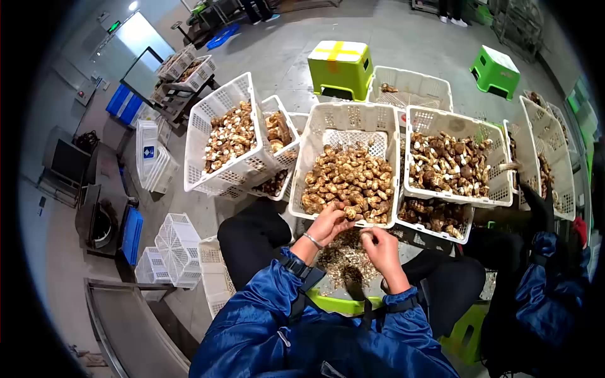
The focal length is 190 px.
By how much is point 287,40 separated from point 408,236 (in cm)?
218.0

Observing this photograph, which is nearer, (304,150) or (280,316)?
(280,316)

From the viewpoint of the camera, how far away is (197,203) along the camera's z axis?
1.245 metres

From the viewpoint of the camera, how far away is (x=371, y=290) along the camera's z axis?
0.786 m

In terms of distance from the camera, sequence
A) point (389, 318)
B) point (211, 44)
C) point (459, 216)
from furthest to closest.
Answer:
point (211, 44) → point (459, 216) → point (389, 318)

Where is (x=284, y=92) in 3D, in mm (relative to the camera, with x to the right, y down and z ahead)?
(-220, -737, 1363)

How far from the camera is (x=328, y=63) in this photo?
0.976 metres

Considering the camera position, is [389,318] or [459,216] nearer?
[389,318]

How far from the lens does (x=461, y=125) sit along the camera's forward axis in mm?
610

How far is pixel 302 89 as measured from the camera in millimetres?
1313

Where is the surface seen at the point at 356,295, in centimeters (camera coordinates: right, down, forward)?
(20.5, 51.0, 79.1)

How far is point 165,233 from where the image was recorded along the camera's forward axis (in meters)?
1.054

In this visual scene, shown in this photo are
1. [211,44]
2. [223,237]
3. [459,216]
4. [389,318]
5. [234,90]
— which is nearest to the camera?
[389,318]

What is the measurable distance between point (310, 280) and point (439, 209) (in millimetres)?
623

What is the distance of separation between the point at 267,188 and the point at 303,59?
1347 mm

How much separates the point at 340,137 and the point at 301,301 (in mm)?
709

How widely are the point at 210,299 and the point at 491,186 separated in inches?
58.50

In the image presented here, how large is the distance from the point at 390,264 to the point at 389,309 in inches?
4.18

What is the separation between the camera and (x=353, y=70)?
0.936 m

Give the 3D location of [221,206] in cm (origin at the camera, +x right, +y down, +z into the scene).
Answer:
(-59.8, 13.0, 115.9)

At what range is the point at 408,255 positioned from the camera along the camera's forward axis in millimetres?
786

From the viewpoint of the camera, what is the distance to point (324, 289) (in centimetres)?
83.6
